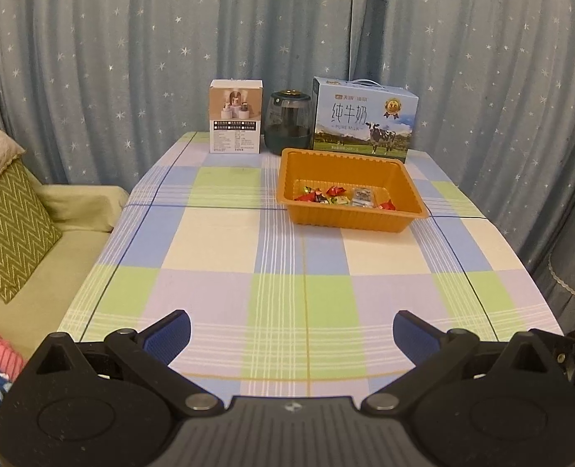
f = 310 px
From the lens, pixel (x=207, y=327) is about 14.8 inches away.
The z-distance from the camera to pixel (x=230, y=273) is 18.0 inches.
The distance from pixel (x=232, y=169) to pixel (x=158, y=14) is 23.7 inches.
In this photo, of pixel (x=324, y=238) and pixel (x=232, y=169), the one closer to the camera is pixel (x=324, y=238).
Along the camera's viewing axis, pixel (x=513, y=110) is 36.5 inches out.
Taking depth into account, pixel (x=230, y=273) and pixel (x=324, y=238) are 7.1 inches apart.
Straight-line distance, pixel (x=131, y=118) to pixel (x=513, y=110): 57.2 inches.
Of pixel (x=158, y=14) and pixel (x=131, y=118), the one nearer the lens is pixel (x=158, y=14).
